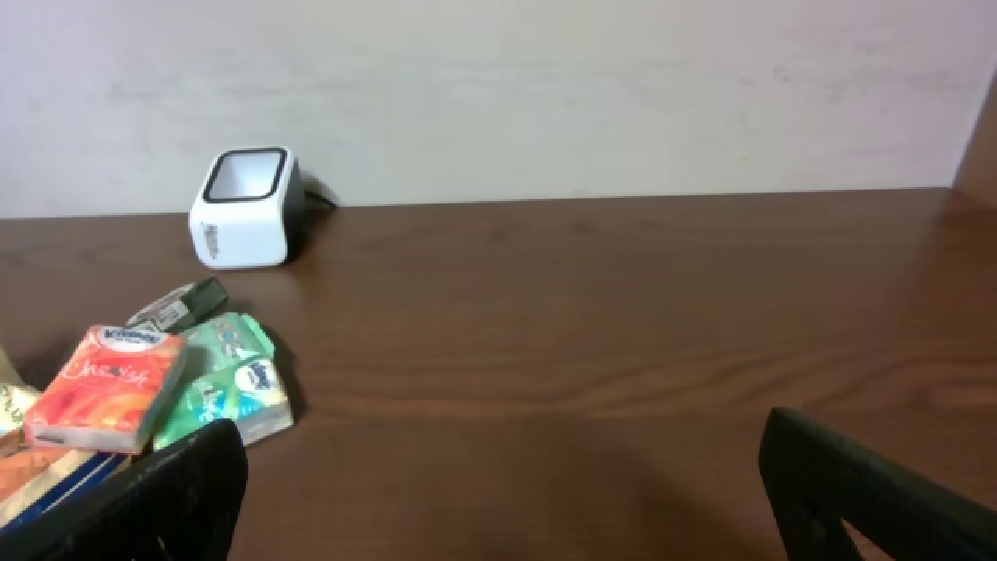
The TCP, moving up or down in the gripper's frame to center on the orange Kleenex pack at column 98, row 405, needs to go 10 centimeters down.
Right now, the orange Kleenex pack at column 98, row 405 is 27 centimeters from the gripper tips.
